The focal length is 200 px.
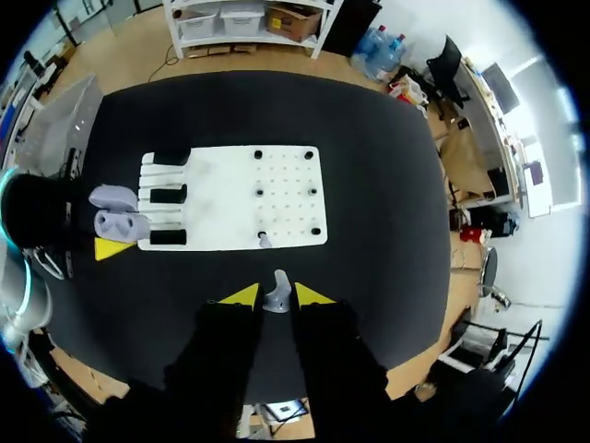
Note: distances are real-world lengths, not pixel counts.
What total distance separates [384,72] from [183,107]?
68.02 inches

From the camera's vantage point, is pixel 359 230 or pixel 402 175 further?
pixel 402 175

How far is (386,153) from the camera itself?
13.43 inches

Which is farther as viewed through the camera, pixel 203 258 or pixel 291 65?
pixel 291 65

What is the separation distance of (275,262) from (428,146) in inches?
18.35

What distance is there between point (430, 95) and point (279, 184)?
81.56 inches

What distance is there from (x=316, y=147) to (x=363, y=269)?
0.221 meters

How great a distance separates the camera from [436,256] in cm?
34.1

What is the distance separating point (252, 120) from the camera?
300mm

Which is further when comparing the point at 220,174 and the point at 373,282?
the point at 373,282

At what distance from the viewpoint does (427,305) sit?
1.062ft

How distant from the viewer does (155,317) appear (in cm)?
23.5

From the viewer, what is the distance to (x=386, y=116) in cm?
35.6

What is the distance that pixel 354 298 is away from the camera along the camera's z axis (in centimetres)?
29.4

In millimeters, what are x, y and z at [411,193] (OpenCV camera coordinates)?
(266, -46, 342)

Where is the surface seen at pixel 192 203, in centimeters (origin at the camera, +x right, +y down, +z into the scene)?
(-13.3, -1.7, 26.3)

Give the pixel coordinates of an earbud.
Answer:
(275, 297)

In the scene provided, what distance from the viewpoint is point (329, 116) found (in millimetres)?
326
